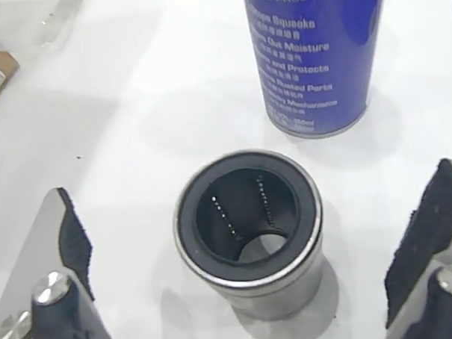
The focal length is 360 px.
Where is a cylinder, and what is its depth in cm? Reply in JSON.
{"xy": [249, 218], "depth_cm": 16.2}
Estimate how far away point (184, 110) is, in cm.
24.5
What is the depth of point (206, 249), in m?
0.123
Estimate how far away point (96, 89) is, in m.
0.273
